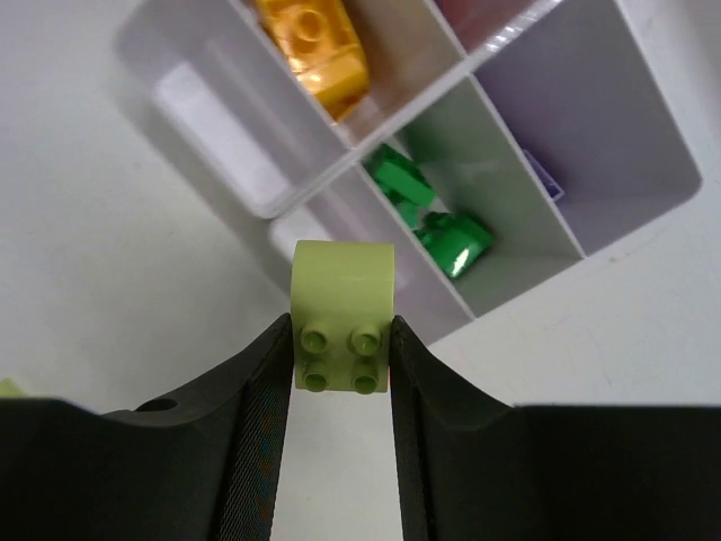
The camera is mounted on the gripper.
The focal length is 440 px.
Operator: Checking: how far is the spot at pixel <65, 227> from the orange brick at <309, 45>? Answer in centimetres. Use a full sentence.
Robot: In the real scene, the spot at pixel <65, 227> and the orange brick at <309, 45> are separated by 16.5 cm, point to point.
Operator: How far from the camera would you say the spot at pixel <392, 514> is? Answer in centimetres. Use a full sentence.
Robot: The camera sees the spot at pixel <392, 514> at a depth of 32.3 cm.
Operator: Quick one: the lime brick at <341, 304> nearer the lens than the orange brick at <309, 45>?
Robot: yes
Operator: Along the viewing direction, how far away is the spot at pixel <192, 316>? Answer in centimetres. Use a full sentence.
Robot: In camera coordinates, the spot at pixel <192, 316> has a depth of 26.5 cm.
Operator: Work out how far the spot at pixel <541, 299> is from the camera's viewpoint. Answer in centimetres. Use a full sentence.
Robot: The distance between the lens and the spot at pixel <541, 299> is 32.1 cm.
